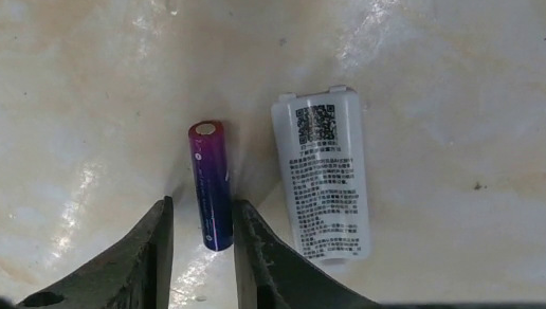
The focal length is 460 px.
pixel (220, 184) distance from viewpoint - 136 millimetres
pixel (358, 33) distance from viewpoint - 119 millimetres
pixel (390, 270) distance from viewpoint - 165 millimetres
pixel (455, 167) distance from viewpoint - 142 millimetres
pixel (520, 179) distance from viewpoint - 144 millimetres
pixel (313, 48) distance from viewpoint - 121 millimetres
